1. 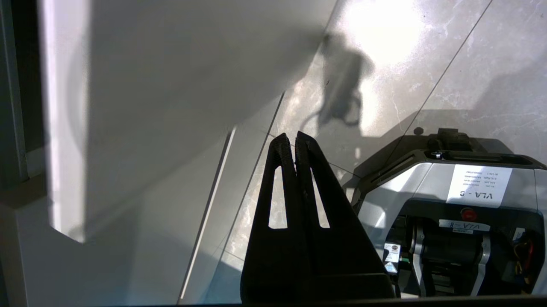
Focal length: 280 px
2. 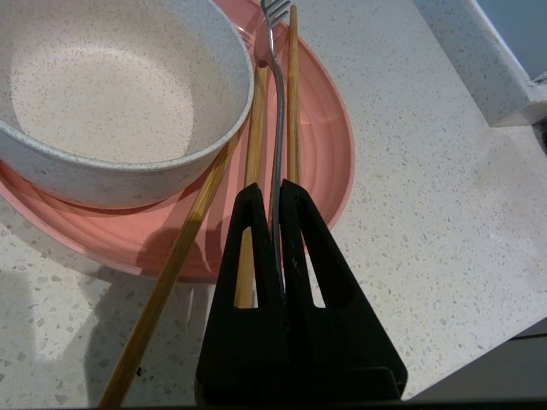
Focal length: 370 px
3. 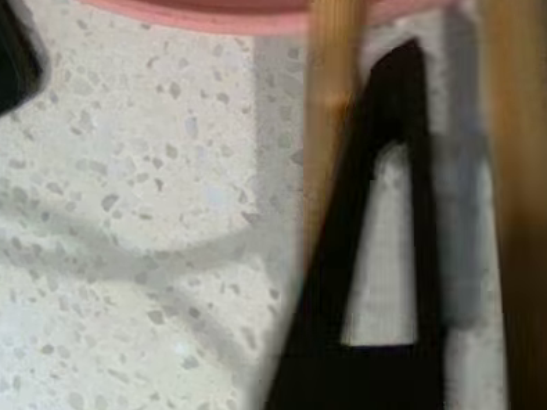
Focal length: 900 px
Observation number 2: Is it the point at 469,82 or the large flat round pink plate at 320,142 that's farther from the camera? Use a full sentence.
Measured from the camera, the farther of the point at 469,82 and the large flat round pink plate at 320,142 is the point at 469,82.
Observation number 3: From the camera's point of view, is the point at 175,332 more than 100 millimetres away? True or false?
True
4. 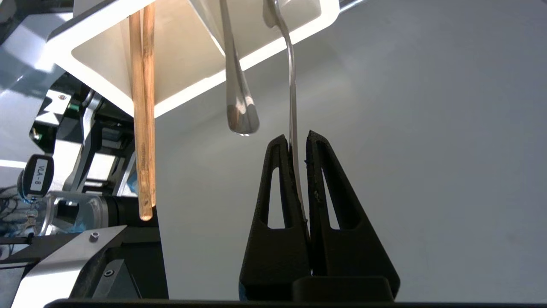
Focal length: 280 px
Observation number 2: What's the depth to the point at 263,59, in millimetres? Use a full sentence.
Looking through the camera, the point at 263,59 is about 248 millimetres away.
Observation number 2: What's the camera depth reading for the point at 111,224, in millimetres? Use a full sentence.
Looking through the camera, the point at 111,224 is about 167 millimetres away.
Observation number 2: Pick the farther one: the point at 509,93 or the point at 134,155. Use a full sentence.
Between the point at 509,93 and the point at 134,155, the more distant from the lens is the point at 509,93.
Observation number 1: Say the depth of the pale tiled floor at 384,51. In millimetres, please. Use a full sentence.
The distance from the camera to the pale tiled floor at 384,51 is 771 millimetres.
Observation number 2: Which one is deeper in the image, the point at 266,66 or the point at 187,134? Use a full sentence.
Out of the point at 187,134 and the point at 266,66, the one further from the camera is the point at 266,66.
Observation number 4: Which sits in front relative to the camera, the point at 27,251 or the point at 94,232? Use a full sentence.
Between the point at 27,251 and the point at 94,232, the one more in the foreground is the point at 27,251.
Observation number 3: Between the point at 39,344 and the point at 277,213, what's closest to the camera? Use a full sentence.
Of the point at 39,344 and the point at 277,213, nearest the camera position is the point at 277,213.
